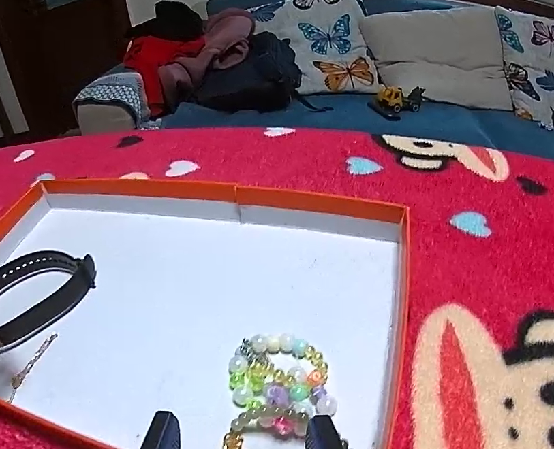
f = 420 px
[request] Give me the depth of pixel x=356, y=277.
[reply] 25.4 centimeters
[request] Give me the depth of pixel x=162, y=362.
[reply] 20.9 centimeters
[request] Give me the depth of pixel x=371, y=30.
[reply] 152.5 centimeters
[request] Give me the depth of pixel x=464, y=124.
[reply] 129.2 centimeters
